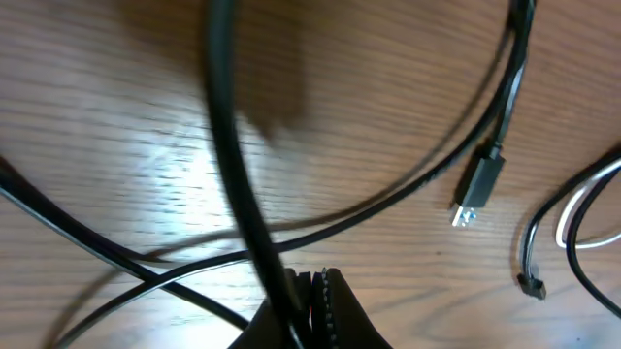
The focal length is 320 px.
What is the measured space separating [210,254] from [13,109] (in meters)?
0.08

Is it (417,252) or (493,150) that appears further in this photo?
(417,252)

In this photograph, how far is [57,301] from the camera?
0.13m

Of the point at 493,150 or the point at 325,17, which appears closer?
the point at 325,17

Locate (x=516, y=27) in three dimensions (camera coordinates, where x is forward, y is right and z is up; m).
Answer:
(0.119, 0.078, 0.056)

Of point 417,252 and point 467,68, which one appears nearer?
point 467,68

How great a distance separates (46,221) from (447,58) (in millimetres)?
154

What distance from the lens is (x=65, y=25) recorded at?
0.08 m

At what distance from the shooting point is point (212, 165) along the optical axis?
113mm

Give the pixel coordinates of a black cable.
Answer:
(228, 166)

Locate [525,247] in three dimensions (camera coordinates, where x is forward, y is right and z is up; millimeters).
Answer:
(210, 143, -49)

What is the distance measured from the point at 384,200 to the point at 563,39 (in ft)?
0.33

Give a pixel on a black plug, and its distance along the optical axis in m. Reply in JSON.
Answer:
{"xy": [477, 184], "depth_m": 0.155}

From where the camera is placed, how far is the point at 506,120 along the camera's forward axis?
0.14 meters

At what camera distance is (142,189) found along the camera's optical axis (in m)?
0.11

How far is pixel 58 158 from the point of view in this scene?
9.7cm

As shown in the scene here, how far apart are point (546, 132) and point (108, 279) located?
213 mm

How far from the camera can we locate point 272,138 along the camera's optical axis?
0.11 m

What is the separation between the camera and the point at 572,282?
27.1 centimetres
